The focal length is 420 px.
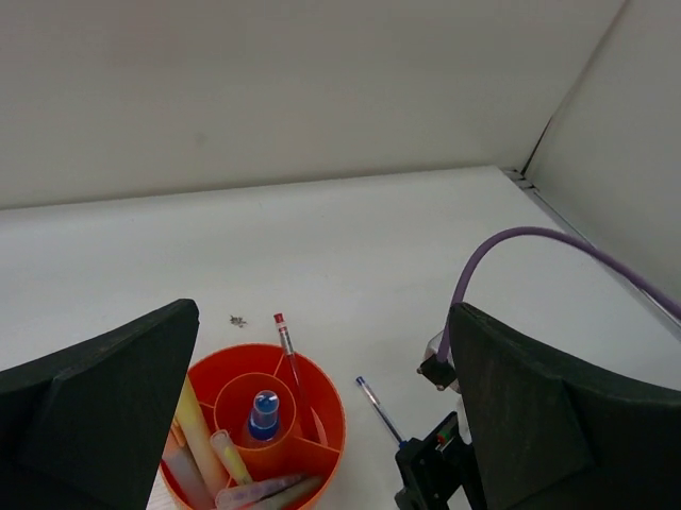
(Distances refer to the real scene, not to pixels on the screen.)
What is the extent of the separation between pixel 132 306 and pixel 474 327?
0.469 meters

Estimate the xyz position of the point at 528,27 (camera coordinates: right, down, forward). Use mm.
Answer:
(313, -382, 669)

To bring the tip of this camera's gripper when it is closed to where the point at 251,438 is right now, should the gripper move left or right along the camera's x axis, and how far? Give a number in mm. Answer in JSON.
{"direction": "left", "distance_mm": 56}

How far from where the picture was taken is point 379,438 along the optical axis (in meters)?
0.434

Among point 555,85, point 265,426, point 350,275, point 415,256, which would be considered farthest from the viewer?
point 555,85

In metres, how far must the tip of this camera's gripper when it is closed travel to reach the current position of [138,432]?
0.068

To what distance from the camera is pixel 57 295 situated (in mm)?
486

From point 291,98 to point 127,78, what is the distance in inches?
8.53

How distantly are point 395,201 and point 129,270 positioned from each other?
43.9 cm

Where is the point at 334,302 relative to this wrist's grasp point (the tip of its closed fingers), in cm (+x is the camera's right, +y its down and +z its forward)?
(0.3, 3.7, 40.3)

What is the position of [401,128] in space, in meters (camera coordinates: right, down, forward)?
(0.115, -0.234, 0.726)

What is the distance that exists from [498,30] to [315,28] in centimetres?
31.0

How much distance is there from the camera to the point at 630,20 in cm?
70.1

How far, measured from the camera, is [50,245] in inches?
21.10

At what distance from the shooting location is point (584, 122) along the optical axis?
0.803m

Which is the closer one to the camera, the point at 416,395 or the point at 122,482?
the point at 122,482

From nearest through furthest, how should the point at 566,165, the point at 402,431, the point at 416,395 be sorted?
the point at 402,431 < the point at 416,395 < the point at 566,165

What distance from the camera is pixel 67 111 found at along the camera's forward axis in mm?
507

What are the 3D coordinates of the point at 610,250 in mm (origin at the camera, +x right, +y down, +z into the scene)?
(536, -22, 804)

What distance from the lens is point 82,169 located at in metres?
0.569

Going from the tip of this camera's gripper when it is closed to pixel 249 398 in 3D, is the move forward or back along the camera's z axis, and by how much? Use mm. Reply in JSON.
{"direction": "forward", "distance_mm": 186}

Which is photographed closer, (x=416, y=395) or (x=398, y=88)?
(x=416, y=395)

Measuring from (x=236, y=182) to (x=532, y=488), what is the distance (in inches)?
25.72

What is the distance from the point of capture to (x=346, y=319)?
1.758 feet

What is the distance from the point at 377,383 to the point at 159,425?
386 millimetres

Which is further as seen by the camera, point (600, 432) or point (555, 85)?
point (555, 85)

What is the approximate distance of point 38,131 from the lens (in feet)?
1.682
